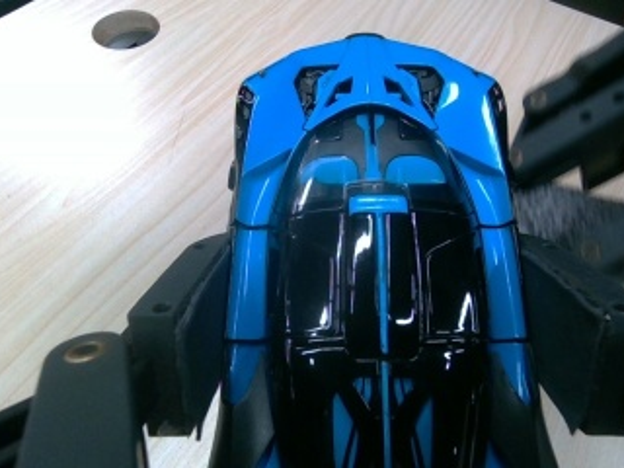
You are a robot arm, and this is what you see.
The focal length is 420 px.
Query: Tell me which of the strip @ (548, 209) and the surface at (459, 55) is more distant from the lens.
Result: The surface at (459, 55) lies farther out.
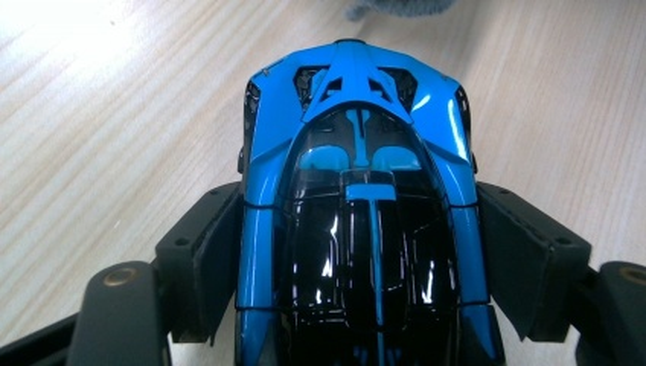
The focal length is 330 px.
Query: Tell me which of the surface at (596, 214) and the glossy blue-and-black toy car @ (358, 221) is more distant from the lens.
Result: The surface at (596, 214) lies farther out.
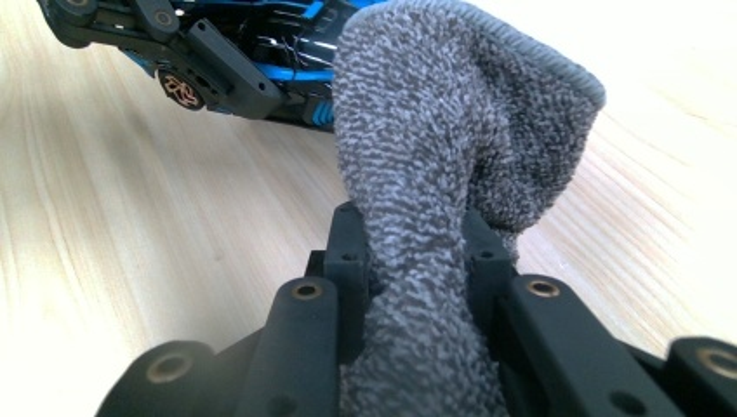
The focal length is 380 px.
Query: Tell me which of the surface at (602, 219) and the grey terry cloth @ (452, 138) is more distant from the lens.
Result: The surface at (602, 219) lies farther out.
